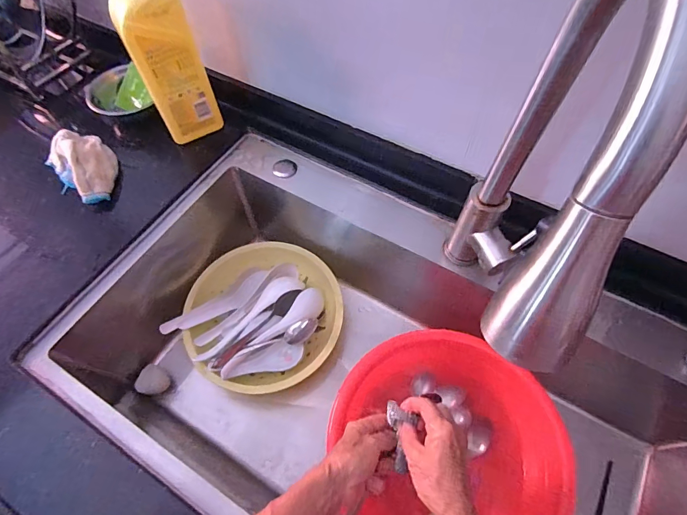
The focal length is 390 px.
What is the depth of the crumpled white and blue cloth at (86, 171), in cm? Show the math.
Edge pixels: (85, 135), (85, 204)
True size ≈ 10.2 cm
Size in pixels = 204 − 135 = 69 px
Depth = focal length × true size / size in pixels = 390 × 10.2 / 69 = 57.7 cm
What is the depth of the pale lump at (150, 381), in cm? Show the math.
Edge pixels: (133, 384), (171, 384)
True size ≈ 6.0 cm
Size in pixels = 171 − 133 = 38 px
Depth = focal length × true size / size in pixels = 390 × 6.0 / 38 = 61.6 cm
